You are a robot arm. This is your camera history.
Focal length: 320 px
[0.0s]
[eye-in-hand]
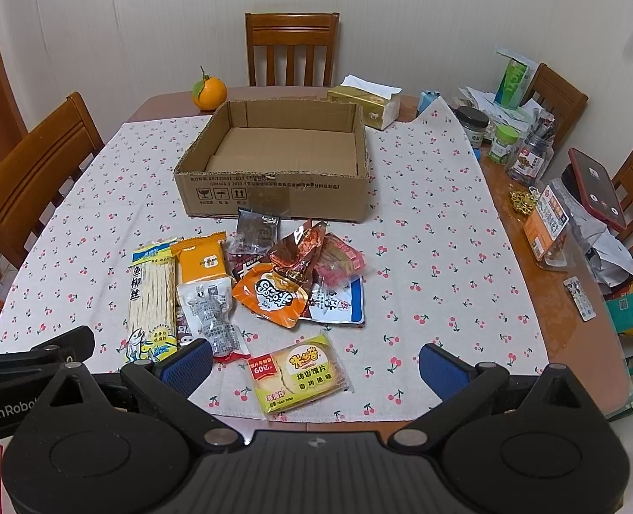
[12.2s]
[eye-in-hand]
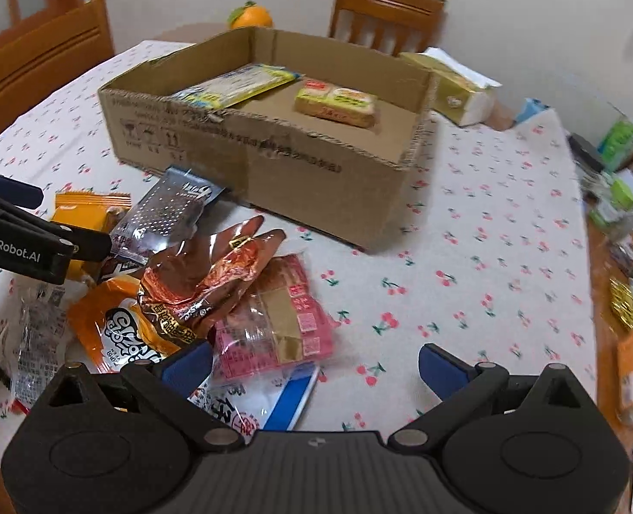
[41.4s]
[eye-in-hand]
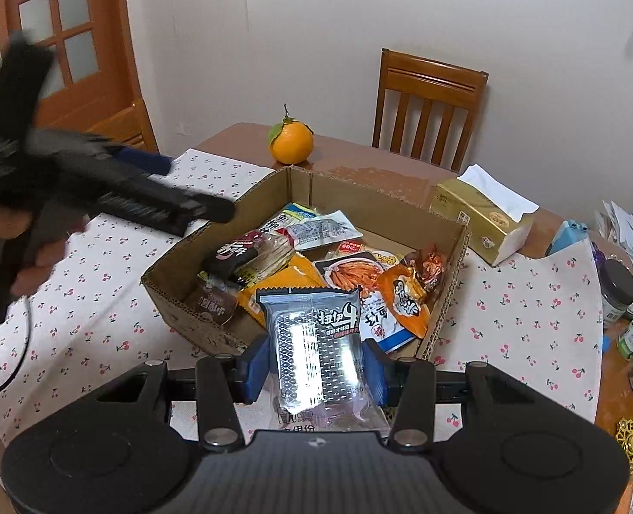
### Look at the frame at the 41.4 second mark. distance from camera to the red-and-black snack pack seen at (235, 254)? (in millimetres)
323 mm

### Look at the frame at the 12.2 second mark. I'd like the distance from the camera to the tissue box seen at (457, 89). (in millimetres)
357 mm

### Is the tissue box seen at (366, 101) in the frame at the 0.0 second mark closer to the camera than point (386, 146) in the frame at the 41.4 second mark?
Yes

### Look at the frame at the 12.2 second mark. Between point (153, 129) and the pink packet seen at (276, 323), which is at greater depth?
Point (153, 129)

